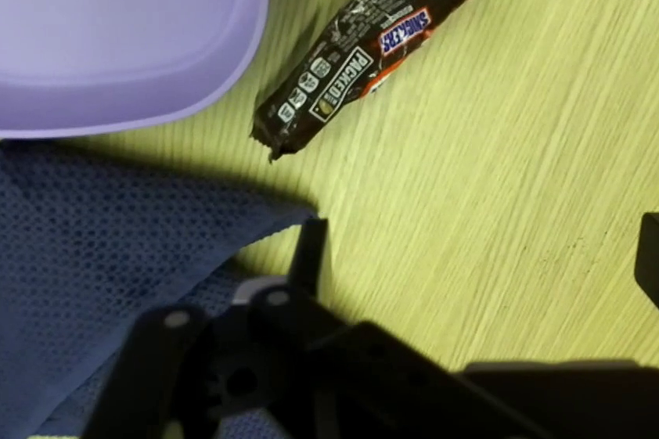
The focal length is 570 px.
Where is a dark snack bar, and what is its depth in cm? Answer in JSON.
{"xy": [405, 3], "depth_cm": 24.0}
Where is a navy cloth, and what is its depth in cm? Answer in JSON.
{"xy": [88, 238], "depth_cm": 27.0}
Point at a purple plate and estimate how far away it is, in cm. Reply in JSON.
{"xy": [70, 9], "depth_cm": 25.8}
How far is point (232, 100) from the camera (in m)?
0.28
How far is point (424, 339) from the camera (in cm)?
34.9
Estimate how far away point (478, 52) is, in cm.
27.2
